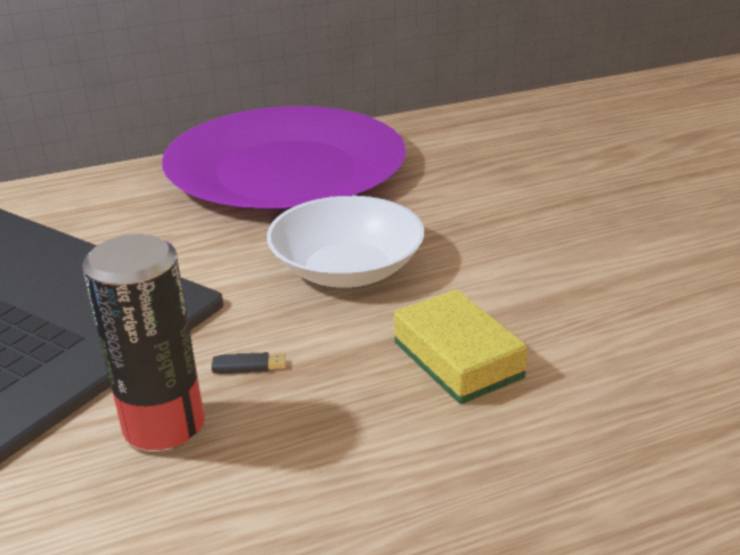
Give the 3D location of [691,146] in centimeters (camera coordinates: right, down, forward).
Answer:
(33.9, -13.8, 96.9)

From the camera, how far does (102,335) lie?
552 mm

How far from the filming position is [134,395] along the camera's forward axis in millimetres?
567

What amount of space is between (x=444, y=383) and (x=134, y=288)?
0.732 ft

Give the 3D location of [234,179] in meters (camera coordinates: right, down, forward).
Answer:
(-0.132, -0.095, 0.920)

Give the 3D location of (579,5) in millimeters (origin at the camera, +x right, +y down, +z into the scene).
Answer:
(305, -395, 1351)

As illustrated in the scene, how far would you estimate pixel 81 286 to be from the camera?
746mm

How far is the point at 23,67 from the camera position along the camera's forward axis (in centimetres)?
110.9

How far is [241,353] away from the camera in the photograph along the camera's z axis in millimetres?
668

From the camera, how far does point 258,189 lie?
0.901 m

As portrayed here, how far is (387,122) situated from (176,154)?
0.795 feet

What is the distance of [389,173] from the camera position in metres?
0.881

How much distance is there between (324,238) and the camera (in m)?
0.807

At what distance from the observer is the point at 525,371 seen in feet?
2.118
